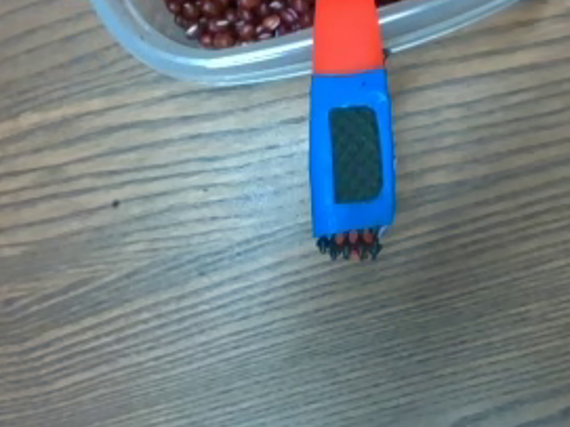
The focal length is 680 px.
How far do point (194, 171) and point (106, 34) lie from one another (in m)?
0.067

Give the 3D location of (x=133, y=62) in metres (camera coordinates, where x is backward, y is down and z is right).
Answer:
(-0.281, -0.062, -0.062)

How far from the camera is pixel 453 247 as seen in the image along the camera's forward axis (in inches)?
10.72

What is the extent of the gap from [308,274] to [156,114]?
9.0cm

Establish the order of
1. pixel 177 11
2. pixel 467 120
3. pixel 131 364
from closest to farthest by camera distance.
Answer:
pixel 177 11 → pixel 467 120 → pixel 131 364

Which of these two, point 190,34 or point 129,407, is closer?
point 190,34

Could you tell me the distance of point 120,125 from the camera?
284 mm

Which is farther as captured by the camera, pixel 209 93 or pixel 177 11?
pixel 209 93

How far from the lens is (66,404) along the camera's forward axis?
299mm

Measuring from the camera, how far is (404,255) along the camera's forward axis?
27.5cm

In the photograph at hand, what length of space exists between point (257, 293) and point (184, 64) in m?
0.112

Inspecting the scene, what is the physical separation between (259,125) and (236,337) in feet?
0.289

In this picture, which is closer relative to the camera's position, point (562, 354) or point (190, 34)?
point (190, 34)

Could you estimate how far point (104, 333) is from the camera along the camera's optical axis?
0.963ft

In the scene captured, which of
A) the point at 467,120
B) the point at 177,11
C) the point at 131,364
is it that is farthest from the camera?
the point at 131,364

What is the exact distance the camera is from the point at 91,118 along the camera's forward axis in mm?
285

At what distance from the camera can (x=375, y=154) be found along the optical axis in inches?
7.19

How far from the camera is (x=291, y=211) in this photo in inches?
10.98

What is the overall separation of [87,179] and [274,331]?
0.327ft

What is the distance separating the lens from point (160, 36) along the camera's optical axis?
0.676ft

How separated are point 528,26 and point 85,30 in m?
0.180

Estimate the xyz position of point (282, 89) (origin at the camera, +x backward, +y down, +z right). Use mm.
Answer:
(-274, -50, -1)

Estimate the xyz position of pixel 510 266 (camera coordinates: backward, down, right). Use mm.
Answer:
(-270, 21, 90)
